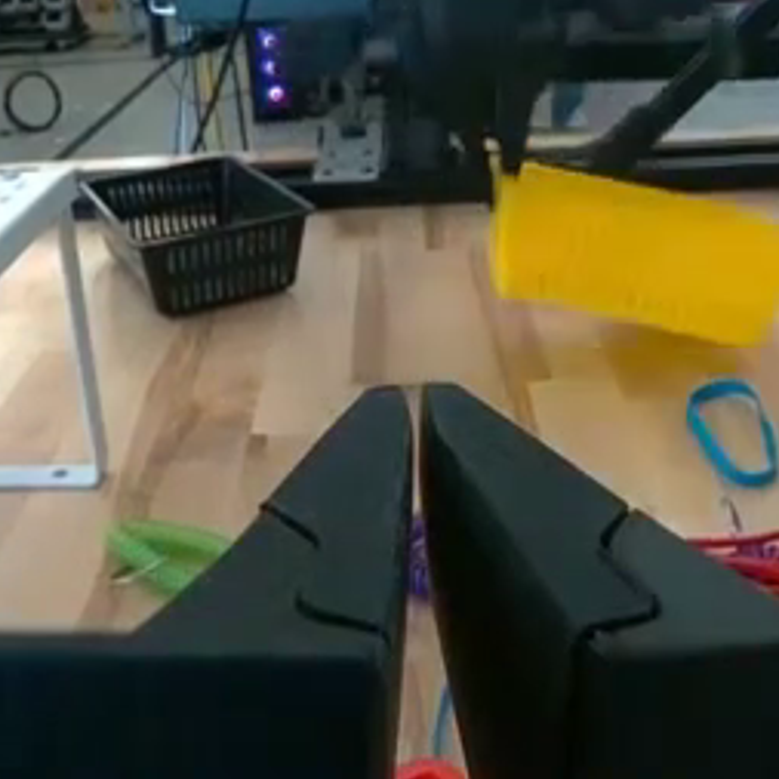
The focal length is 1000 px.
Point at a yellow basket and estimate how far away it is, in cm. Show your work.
Position in the image: (620, 250)
Endpoints: (631, 318), (659, 191)
Span in pixels = √((659 - 631)² + (318 - 191)²) = 130 px
Real span ≈ 6.4 cm
Distance from the camera = focal length × real span / span in pixels = 1000 × 6.4 / 130 = 49.2 cm
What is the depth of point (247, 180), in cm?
70.9
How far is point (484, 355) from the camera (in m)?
0.52
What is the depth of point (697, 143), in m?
0.79
